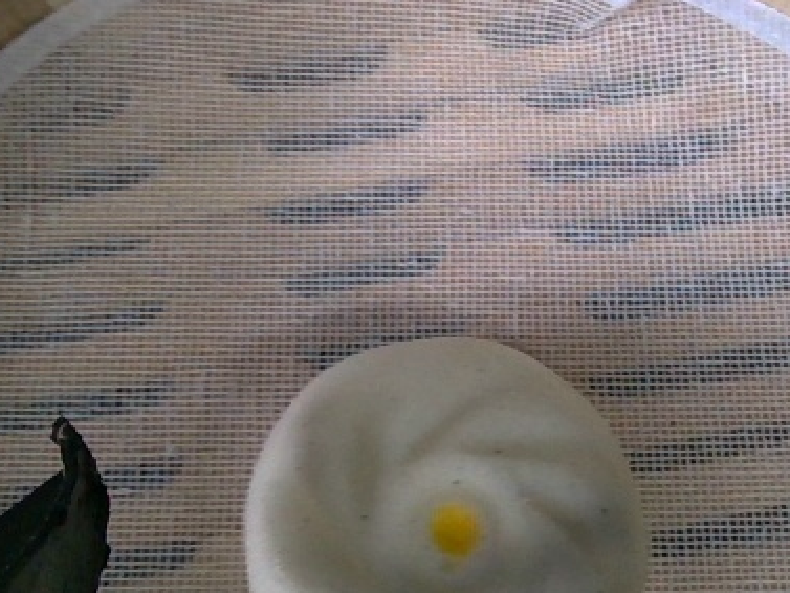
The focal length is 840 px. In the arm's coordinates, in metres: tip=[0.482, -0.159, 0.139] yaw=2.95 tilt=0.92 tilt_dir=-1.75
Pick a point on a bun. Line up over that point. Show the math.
Bun: pixel (445, 537)
Going straight down, the gripper lands at: (446, 488)
Offset right in the image ≈ 0.000 m
Offset up in the image ≈ -0.006 m
Image right, in the arm's axes = (cos(yaw), sin(yaw)) = (cos(2.95), sin(2.95)) = (-0.982, 0.190)
Image up, in the arm's axes = (-sin(yaw), cos(yaw)) = (-0.190, -0.982)
Move = offset right * image right + offset up * image up = 0.000 * (-0.982, 0.190) + (-0.006) * (-0.190, -0.982) = (0.001, 0.006) m
Target = tip + move = (0.482, -0.159) + (0.001, 0.006) = (0.483, -0.153) m
Distance to move = sqrt(0.001^2 + 0.006^2) = 0.006 m
Lined up before the move (within 0.02 m)? 0.006 < 0.02, so yes
